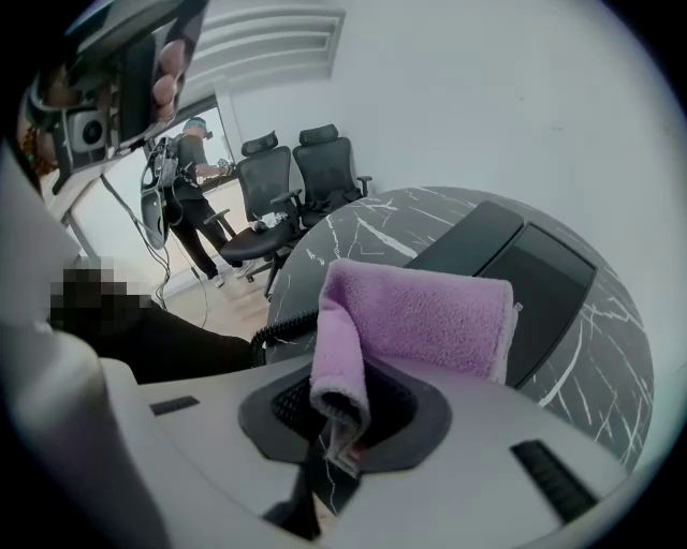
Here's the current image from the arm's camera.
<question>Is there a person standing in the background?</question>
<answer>Yes, a person is standing in the background near the chairs.</answer>
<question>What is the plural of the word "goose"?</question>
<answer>Geese</answer>
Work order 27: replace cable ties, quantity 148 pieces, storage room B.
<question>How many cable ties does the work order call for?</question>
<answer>The work order calls for 148 pieces.</answer>
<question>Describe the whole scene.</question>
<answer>A wide, round-edged view shows a pinkish-purple cloth held in front of the camera, above a round table with a dark marble pattern. Two black office chairs stand against a pale wall, and a person in dark clothes wearing equipment on their back stands beyond them.</answer>
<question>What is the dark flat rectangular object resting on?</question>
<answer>It is resting on the round table with a dark marble pattern.</answer>
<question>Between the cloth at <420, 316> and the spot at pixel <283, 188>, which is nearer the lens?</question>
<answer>the cloth at <420, 316></answer>
